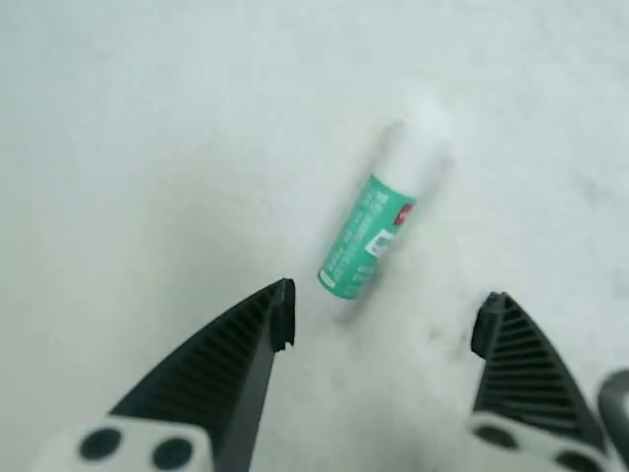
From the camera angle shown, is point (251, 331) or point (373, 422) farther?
point (373, 422)

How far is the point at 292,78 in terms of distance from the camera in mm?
184

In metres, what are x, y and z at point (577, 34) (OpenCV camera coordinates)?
(0.083, -0.066, 0.145)

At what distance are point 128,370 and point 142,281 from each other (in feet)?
0.208

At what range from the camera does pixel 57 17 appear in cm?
21.7

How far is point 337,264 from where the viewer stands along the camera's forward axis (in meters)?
0.176

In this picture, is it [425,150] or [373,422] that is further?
[373,422]

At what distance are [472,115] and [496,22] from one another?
0.103 ft

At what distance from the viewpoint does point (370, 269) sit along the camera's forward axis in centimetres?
17.5

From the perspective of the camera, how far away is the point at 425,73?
16.5cm

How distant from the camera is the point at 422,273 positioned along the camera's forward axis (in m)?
0.186

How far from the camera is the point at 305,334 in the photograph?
0.709 feet

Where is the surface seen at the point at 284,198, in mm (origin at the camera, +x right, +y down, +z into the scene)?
(-18, -17, 200)

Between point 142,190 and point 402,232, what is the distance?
0.135 meters

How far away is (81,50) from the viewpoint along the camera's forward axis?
0.218m

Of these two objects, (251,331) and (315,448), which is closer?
(251,331)

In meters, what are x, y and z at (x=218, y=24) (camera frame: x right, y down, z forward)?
(-0.045, -0.090, 0.189)

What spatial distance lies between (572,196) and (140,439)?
15.3 cm

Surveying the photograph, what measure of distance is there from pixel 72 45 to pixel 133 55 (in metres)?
0.038

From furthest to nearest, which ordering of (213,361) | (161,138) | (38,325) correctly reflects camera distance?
(38,325), (161,138), (213,361)

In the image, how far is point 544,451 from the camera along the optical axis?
0.238 feet

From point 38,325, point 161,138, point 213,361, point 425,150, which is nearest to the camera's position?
point 213,361

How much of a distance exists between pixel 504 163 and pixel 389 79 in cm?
5.4
